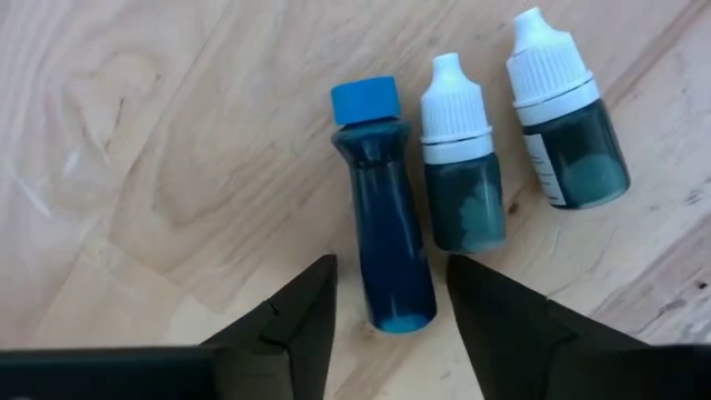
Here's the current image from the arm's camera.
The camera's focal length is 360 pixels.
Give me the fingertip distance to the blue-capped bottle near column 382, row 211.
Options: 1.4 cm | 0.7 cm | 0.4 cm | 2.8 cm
2.8 cm

